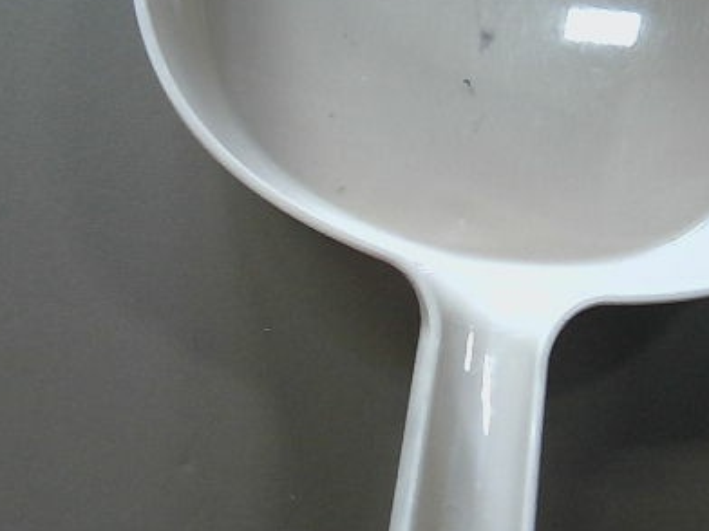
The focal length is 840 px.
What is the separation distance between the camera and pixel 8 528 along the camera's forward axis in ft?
0.801

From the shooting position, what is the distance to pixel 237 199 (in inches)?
10.17

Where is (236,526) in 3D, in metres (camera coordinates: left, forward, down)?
(0.034, 0.248, 0.075)

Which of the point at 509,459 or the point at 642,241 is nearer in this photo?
the point at 509,459

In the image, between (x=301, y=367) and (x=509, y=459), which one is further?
(x=301, y=367)

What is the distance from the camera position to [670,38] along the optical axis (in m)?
0.273

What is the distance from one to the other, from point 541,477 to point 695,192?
0.104m

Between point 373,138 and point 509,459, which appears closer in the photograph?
point 509,459

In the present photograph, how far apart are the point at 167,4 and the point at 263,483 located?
0.143 meters

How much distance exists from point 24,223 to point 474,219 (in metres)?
0.134

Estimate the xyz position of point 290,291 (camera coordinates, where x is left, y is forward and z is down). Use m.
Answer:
(0.019, 0.257, 0.008)

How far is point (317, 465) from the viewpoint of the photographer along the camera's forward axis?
0.252 m

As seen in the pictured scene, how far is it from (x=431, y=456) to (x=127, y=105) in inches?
5.61

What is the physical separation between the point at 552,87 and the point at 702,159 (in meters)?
0.055

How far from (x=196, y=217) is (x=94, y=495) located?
8.4 centimetres

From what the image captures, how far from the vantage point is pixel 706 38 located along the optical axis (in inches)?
10.78

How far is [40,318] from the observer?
0.823ft

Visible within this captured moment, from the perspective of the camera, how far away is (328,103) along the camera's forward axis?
0.856 ft

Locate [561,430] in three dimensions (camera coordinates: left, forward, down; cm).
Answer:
(-6.4, 25.8, 5.1)

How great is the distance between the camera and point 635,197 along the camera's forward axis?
0.871ft

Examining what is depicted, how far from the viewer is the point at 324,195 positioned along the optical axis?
258 mm
